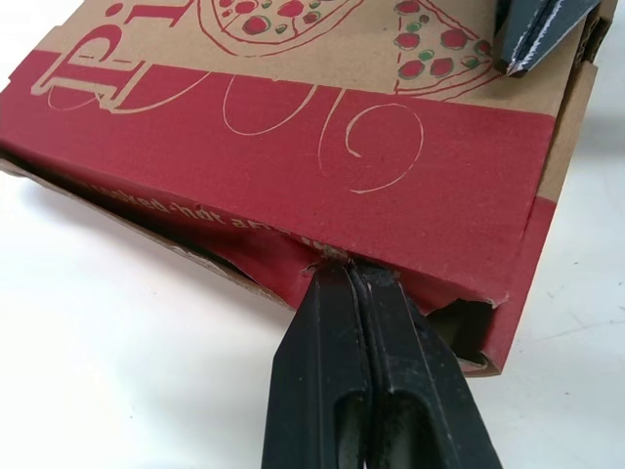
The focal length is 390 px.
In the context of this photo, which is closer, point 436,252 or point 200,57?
point 436,252

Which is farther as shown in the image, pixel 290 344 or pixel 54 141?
pixel 54 141

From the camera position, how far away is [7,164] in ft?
0.468

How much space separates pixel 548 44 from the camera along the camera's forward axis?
7.9cm

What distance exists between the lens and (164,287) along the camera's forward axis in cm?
15.3

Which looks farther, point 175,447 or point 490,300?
point 175,447

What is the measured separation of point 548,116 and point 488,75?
17mm

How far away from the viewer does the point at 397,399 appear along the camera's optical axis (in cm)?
5.6

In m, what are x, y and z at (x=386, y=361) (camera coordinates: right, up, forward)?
(0.012, -0.020, 0.061)

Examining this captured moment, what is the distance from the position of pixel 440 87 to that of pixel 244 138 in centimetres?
5.1

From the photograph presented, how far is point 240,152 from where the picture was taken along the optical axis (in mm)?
100

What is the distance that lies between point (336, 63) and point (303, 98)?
0.046ft

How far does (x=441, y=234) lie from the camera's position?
0.246 feet

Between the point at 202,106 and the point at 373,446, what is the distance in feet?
0.319

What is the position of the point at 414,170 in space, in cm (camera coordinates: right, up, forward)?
(2.2, 1.4, 8.4)

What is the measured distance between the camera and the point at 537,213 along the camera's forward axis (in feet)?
0.323

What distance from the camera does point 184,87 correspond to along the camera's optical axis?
0.117 metres

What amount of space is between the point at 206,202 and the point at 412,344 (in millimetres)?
59

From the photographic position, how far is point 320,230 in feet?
0.272

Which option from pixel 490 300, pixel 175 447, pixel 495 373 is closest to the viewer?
pixel 490 300

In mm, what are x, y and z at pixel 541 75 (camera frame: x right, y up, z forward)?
(52, 36, 85)

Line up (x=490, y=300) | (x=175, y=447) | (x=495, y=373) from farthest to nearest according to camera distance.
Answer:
(x=175, y=447), (x=495, y=373), (x=490, y=300)

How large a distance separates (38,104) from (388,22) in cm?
12.4
